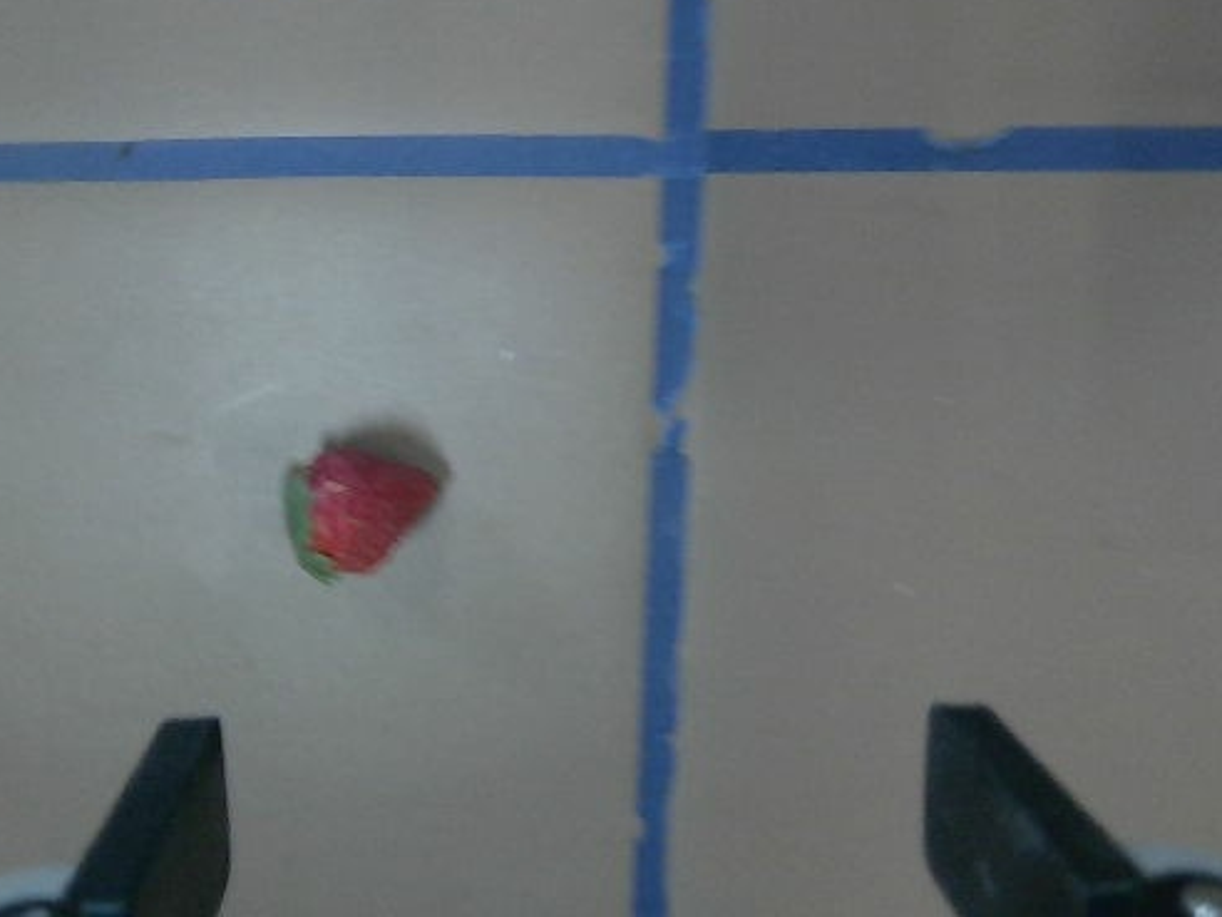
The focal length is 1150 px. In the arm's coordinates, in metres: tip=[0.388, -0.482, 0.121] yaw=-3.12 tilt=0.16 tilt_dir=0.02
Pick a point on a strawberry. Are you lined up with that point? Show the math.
Strawberry: at (353, 505)
Going straight down, the gripper lands at: (617, 503)
Error right in the image ≈ -0.062 m
Error up in the image ≈ 0.002 m
Image right, in the arm's axes = (cos(yaw), sin(yaw)) = (cos(-3.12), sin(-3.12)) = (-1.000, -0.022)
Image up, in the arm's axes = (-sin(yaw), cos(yaw)) = (0.022, -1.000)
Move = error right × image right + error up × image up = -0.062 × (-1.000, -0.022) + 0.002 × (0.022, -1.000) = (0.062, -0.001) m
Target = tip + move = (0.388, -0.482) + (0.062, -0.001) = (0.450, -0.483) m
Distance to move = √(0.062² + (-0.001)²) = 0.062 m
Lined up (within 0.02 m)? 0.062 ≥ 0.02, so no
